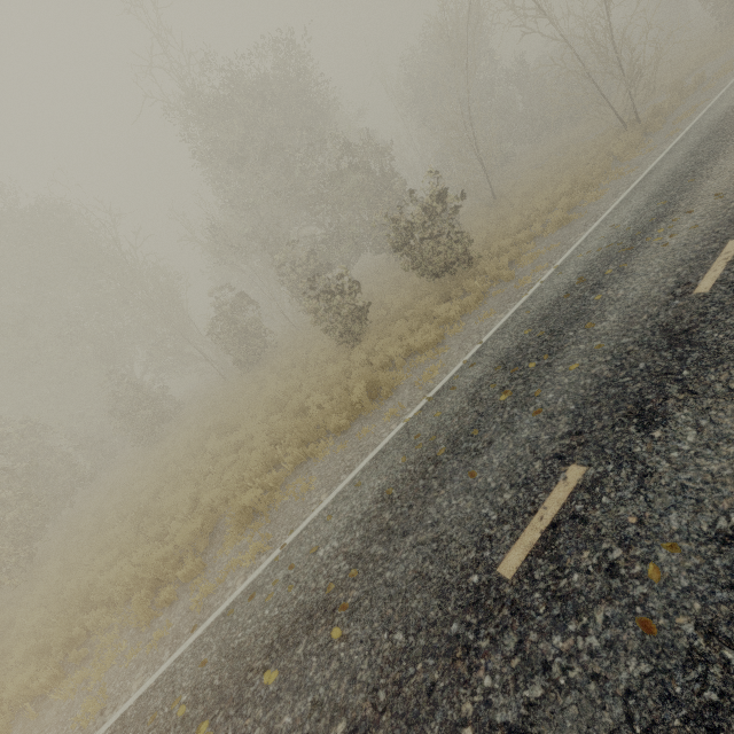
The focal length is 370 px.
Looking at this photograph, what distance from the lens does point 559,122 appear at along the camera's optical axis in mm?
29859

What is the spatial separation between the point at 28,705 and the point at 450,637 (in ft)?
27.4

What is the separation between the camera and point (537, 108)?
29859 mm

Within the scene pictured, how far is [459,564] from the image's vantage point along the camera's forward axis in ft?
13.2

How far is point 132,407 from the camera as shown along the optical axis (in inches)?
850

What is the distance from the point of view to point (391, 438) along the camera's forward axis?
23.4ft

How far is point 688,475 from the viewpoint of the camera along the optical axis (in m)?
3.44

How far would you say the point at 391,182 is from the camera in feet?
72.8

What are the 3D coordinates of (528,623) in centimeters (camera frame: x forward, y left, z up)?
(320, -141, -224)

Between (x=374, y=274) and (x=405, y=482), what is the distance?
806 inches

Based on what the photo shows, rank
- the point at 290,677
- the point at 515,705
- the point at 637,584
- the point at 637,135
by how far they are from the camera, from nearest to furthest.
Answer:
the point at 515,705 < the point at 637,584 < the point at 290,677 < the point at 637,135

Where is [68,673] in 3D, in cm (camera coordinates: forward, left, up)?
(724, 589, -605)

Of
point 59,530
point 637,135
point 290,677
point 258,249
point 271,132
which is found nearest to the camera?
point 290,677

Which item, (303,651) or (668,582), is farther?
(303,651)

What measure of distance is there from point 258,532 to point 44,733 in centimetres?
450

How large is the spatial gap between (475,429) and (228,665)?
15.3 feet

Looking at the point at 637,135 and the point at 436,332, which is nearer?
the point at 436,332

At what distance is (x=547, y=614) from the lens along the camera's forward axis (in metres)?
3.18

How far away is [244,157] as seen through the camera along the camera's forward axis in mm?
17500

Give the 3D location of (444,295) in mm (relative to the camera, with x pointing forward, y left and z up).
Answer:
(12953, -2732, 2530)

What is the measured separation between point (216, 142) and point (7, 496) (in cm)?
1821

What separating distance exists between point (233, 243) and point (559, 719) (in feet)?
74.2

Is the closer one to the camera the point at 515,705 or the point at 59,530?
the point at 515,705
